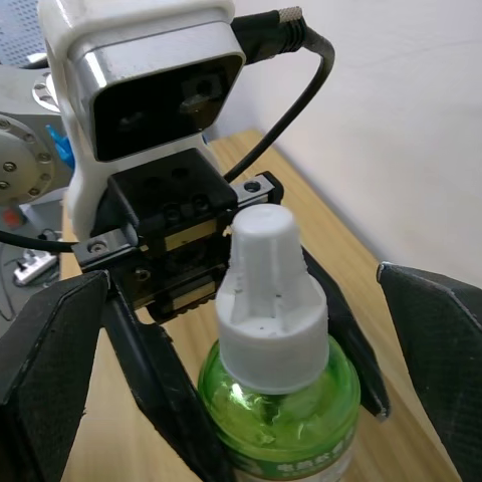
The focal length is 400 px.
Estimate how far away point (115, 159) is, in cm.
12.5
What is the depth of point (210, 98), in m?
0.113
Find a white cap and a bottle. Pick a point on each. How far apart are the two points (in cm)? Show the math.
White cap: pixel (270, 303), depth ≈ 9.2 cm
Bottle: pixel (279, 384), depth ≈ 9.9 cm
Offset in the image plane ≈ 2.2 cm
Depth offset = 9.9 - 9.2 = 0.7 cm
Straight-line distance = √(offset in the image plane² + depth offset²) = √(2.2² + 0.7²) = 2.3 cm
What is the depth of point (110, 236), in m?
0.136
